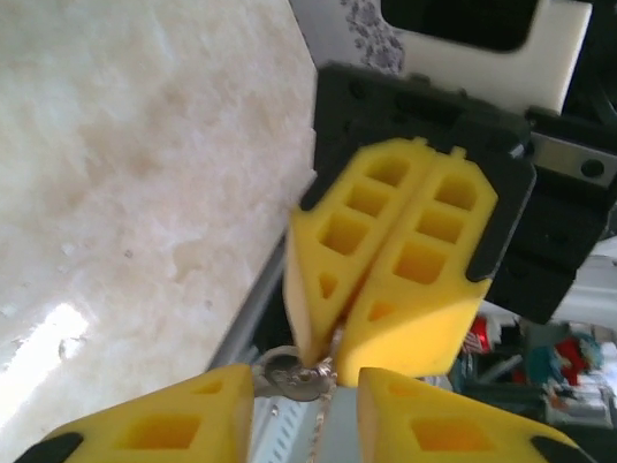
Estimate the camera's range to the surface at column 14, row 159. I need it in millimetres.
Answer: 246
Tell me how far into the scene the surface at column 92, row 282 sits, measured from the camera. I need it in millimetres.
Answer: 279
How far from the camera would you say the surface at column 33, row 376 is in millimetres?
Answer: 243
The surface at column 244, row 15 from the surface at column 329, row 85, distance in millimetres?
Answer: 363
So is the surface at column 244, row 15 further from the camera than 200 millimeters, would you say? Yes or no?
Answer: Yes.
Give me the range from the camera to the surface at column 210, row 236. I need it in millimetres.
Answer: 379
